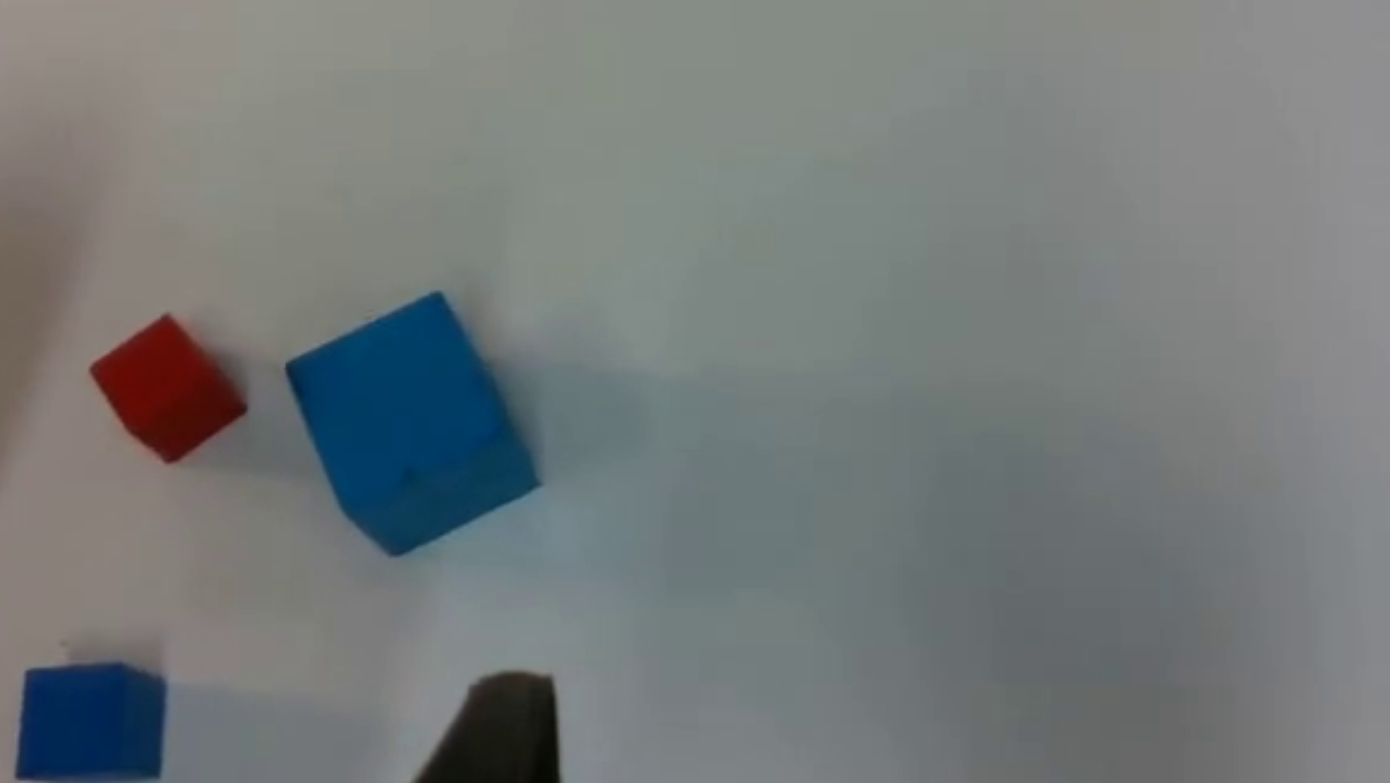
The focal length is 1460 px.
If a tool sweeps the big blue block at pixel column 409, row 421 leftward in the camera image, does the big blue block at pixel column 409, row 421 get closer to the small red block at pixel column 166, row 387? yes
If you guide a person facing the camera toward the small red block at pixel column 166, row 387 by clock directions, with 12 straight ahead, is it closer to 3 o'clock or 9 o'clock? 3 o'clock
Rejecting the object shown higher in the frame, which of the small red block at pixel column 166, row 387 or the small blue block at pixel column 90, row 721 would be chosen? the small blue block
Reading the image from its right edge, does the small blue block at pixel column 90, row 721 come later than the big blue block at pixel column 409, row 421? yes
